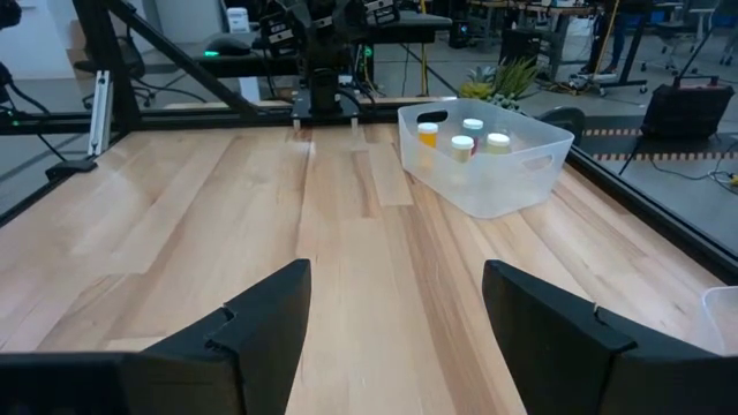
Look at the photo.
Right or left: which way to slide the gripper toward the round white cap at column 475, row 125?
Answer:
right
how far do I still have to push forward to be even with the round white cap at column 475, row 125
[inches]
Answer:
16.6 in
